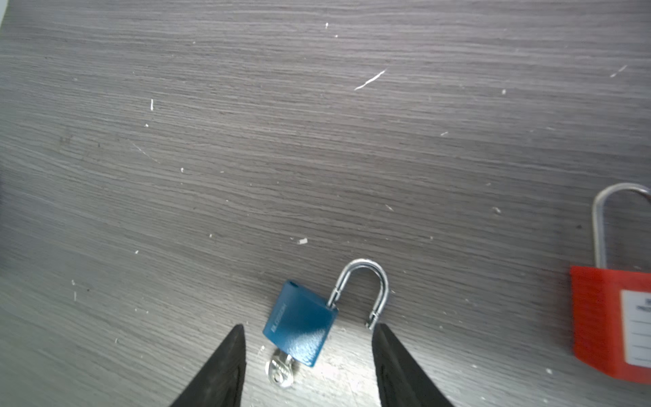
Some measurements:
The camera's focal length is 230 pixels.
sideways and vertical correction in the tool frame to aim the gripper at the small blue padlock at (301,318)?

Shift 0.4 centimeters to the left and 3.3 centimeters down.

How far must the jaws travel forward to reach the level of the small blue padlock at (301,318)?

About 3.4 centimeters along the axis.

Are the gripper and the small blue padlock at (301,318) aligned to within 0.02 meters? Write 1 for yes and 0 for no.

0

